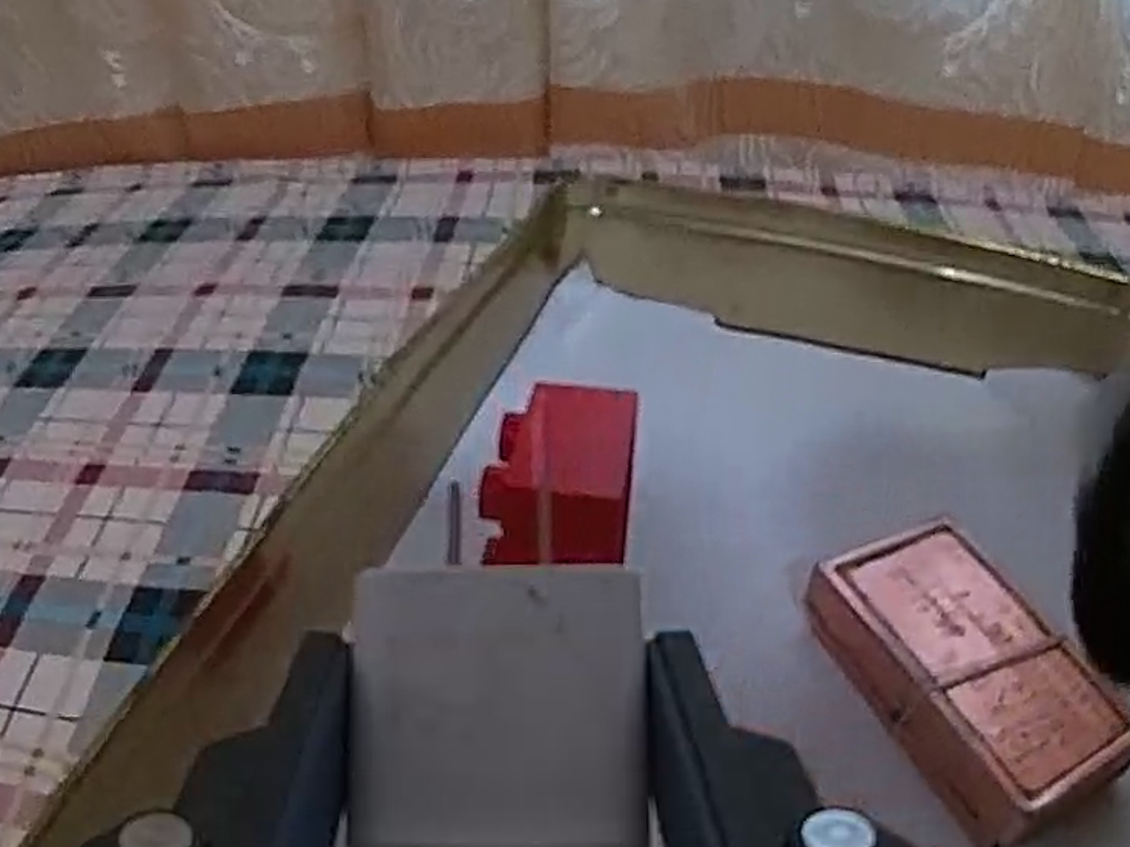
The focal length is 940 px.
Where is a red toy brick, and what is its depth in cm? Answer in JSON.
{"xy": [568, 479], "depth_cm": 14.5}
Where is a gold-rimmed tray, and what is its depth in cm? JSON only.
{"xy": [848, 263], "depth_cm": 27.3}
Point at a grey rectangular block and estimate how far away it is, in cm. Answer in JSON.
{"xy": [498, 737], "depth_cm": 10.5}
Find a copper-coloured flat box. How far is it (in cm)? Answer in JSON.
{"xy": [977, 700], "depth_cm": 15.7}
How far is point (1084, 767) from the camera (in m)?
0.14
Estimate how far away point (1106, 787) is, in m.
0.15
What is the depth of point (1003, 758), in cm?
14.6
